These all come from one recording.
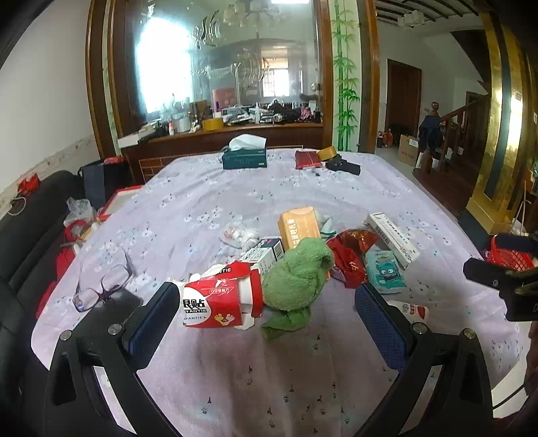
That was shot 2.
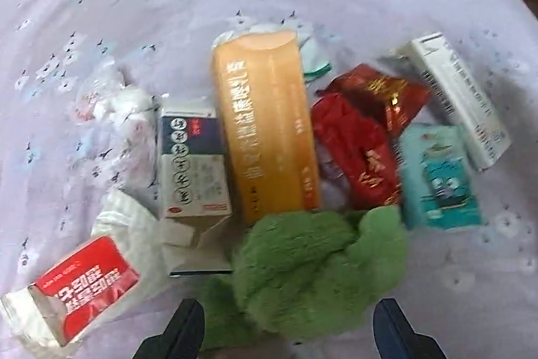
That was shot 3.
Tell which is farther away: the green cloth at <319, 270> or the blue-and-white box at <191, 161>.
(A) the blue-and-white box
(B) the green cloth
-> (A) the blue-and-white box
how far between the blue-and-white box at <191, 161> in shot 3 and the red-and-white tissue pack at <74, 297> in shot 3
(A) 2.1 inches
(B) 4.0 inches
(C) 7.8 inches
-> (B) 4.0 inches
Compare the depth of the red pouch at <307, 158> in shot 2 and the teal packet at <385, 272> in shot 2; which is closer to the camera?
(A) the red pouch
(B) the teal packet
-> (B) the teal packet
